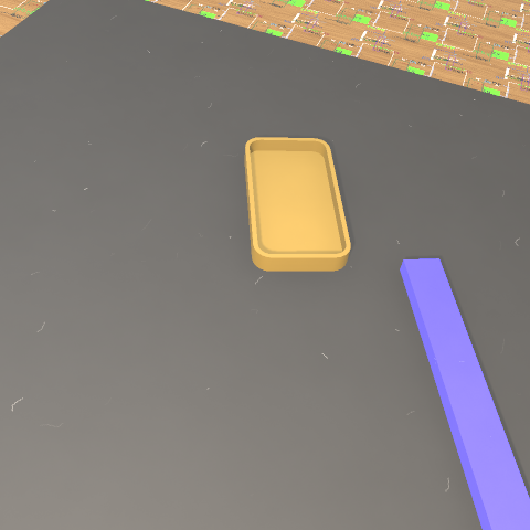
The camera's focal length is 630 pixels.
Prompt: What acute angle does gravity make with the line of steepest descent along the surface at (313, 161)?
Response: 90 deg

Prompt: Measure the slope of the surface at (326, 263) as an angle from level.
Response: 89 deg

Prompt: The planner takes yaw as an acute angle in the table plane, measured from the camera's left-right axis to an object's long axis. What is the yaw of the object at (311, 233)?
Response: 86 deg

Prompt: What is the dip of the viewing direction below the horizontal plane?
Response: 49 deg

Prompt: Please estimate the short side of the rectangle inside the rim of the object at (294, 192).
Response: 6.4 centimeters

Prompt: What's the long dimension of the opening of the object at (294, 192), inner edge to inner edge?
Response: 12.6 centimeters

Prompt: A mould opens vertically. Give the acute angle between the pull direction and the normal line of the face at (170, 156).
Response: 0 deg

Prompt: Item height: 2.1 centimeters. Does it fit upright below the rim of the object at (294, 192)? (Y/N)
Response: N

